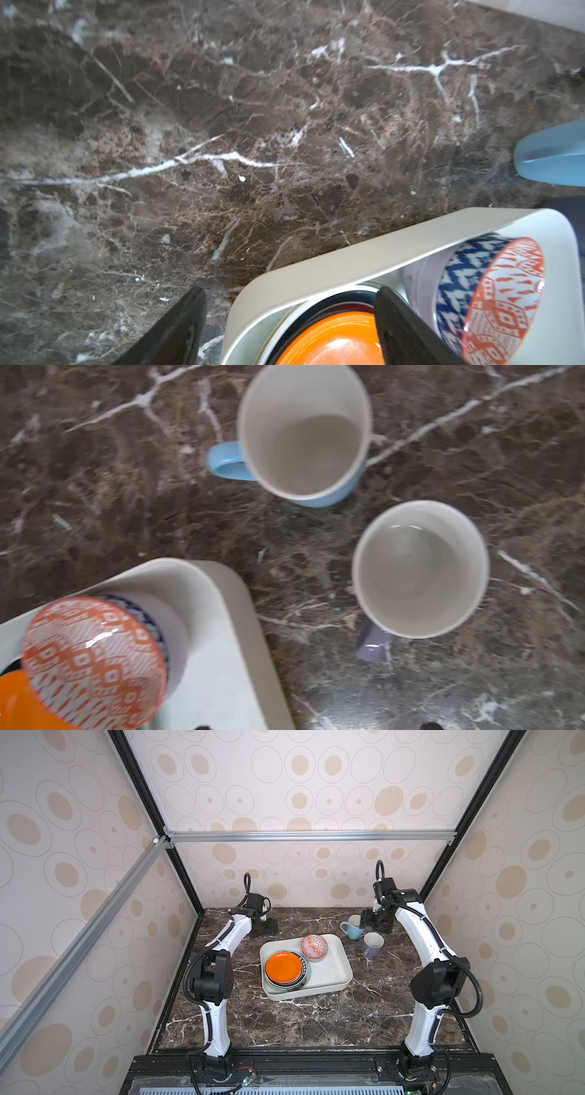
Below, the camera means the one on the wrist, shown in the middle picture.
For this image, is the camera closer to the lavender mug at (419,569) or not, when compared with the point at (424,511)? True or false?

False

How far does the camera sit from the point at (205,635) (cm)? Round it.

32 centimeters, roughly.

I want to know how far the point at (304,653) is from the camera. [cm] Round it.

Depth: 29 centimeters.

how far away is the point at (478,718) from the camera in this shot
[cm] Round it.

It's roughly 25 centimeters from the lens.

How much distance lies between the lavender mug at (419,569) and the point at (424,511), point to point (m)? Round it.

They're about 0.09 meters apart.

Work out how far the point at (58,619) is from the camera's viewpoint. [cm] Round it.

26 centimeters.

